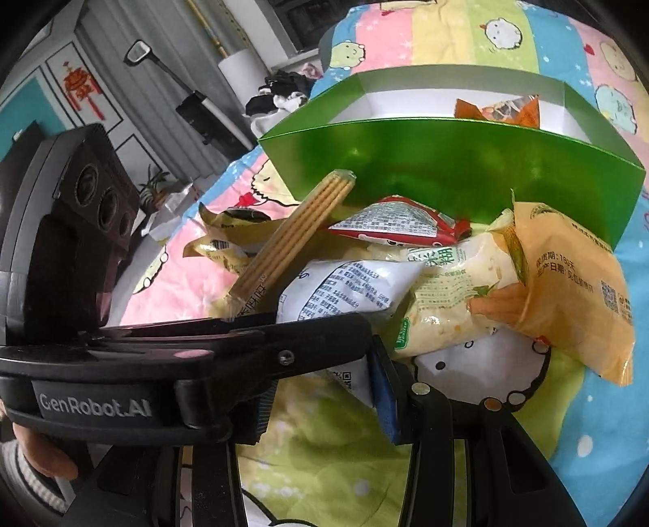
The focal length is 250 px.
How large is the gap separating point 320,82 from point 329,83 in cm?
1.9

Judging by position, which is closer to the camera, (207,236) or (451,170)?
(451,170)

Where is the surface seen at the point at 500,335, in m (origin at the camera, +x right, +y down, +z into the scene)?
(0.089, 0.029, 0.099)

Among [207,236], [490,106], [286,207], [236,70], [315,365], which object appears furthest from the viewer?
[236,70]

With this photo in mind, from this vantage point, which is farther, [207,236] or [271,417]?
[207,236]

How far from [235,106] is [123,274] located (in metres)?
1.459

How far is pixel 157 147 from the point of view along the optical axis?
1.613m

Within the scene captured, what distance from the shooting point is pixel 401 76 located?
0.221 metres

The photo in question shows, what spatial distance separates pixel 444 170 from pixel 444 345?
3.75 inches

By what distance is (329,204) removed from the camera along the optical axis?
0.468 feet

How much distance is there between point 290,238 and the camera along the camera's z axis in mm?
135

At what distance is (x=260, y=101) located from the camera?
481 mm

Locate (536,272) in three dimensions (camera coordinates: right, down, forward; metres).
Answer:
(0.077, -0.002, 0.066)

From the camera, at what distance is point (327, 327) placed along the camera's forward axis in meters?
0.088

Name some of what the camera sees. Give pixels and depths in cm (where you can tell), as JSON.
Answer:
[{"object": "red-edged sachet", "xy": [397, 227], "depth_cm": 11.5}, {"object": "orange packet", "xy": [575, 292]}, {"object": "pale yellow pack", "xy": [445, 300], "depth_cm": 9.9}]

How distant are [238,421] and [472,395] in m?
0.098

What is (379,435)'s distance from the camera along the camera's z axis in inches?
3.71

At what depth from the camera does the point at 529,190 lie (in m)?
0.093
